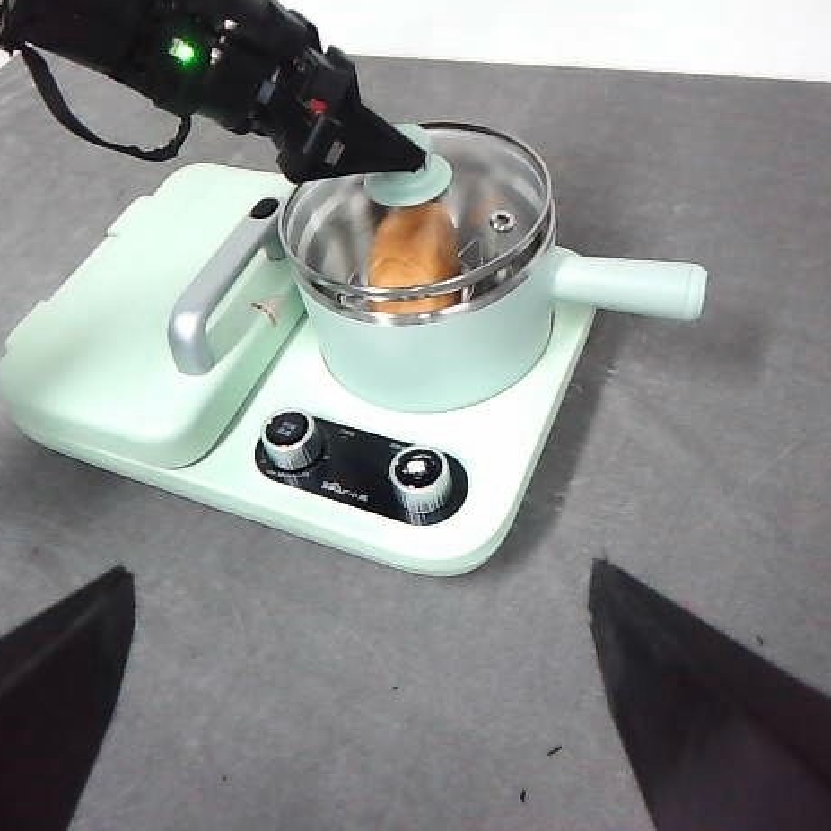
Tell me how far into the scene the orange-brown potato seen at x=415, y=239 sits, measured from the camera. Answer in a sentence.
The orange-brown potato seen at x=415, y=239 has a depth from the camera of 46.3 centimeters.
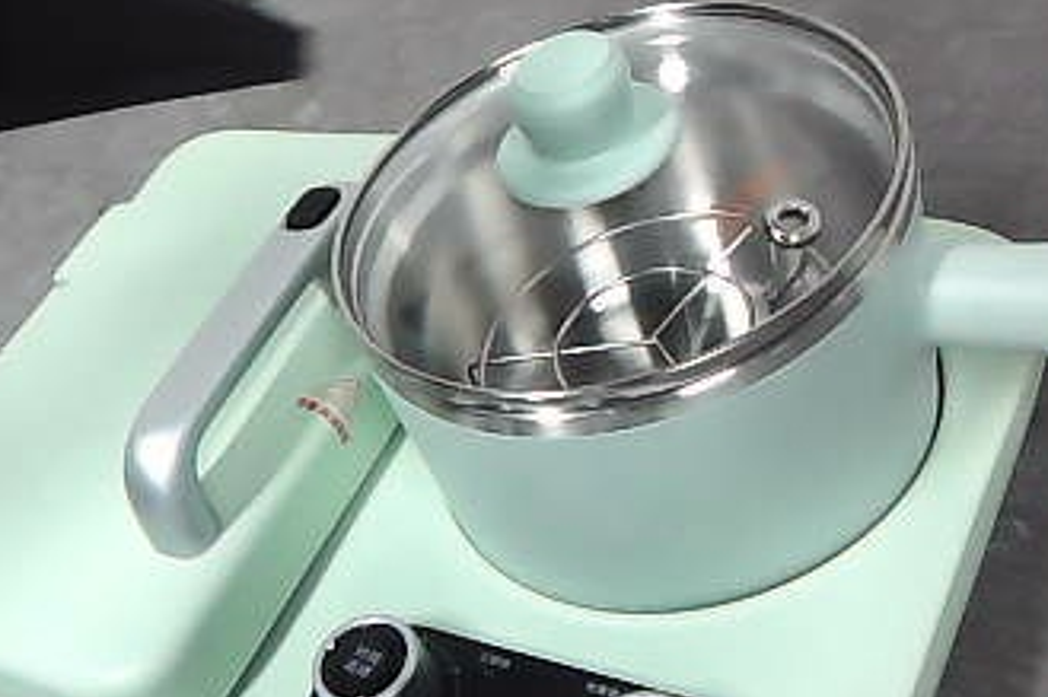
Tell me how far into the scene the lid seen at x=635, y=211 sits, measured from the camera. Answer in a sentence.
The lid seen at x=635, y=211 has a depth from the camera of 37.5 centimeters.
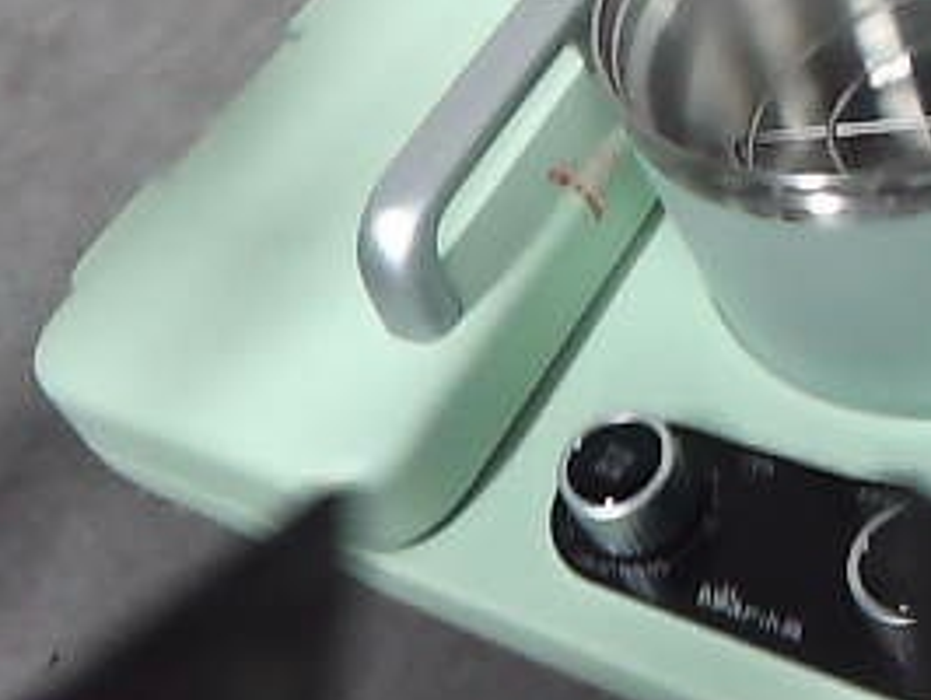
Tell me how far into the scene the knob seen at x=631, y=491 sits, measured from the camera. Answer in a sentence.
The knob seen at x=631, y=491 has a depth from the camera of 40.4 centimeters.
